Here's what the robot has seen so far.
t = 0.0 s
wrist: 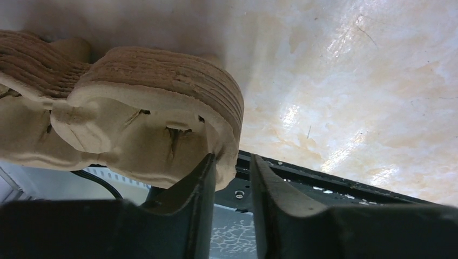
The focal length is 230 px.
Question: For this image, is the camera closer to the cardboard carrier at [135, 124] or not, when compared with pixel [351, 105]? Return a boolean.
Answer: true

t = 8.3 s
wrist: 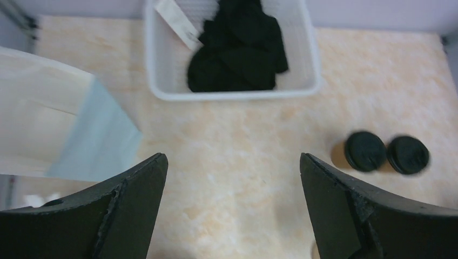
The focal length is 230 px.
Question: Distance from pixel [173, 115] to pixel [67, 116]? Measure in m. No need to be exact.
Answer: 0.29

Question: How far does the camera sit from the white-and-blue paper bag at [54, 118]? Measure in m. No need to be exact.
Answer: 0.24

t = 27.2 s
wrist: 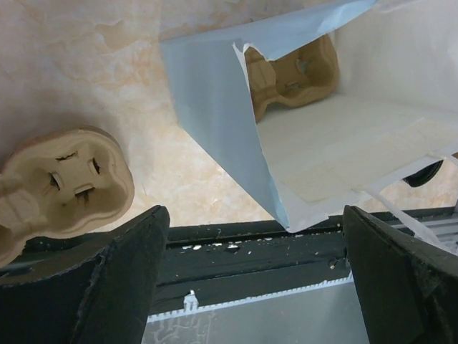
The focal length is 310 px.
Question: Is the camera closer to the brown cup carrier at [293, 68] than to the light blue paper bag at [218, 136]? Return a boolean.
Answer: false

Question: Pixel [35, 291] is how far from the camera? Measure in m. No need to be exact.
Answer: 0.06

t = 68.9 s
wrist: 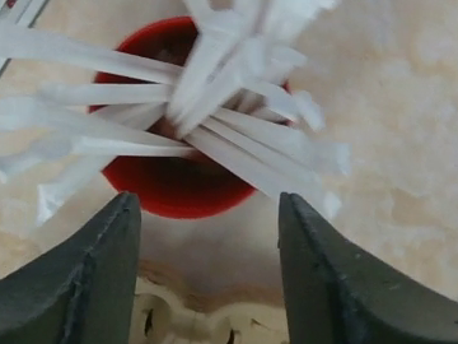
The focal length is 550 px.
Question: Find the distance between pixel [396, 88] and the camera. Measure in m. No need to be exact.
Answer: 0.42

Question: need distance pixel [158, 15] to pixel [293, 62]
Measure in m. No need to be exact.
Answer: 0.22

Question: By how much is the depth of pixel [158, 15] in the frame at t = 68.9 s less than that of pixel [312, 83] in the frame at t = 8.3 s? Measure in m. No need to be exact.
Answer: 0.08

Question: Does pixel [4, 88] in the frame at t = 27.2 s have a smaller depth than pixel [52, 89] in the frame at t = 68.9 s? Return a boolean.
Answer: false

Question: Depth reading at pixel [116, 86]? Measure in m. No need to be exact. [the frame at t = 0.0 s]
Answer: 0.12

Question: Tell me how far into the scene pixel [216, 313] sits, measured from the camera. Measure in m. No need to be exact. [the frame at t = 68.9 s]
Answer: 0.38

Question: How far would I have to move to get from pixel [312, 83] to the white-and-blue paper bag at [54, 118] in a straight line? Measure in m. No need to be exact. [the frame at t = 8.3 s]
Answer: 0.44

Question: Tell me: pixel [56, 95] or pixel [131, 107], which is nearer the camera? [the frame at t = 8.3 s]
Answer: pixel [56, 95]

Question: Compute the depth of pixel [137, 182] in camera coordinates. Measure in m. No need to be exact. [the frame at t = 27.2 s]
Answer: 0.42

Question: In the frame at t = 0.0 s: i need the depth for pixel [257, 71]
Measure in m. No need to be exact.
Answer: 0.19

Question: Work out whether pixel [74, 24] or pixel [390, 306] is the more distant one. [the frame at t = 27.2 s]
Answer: pixel [74, 24]

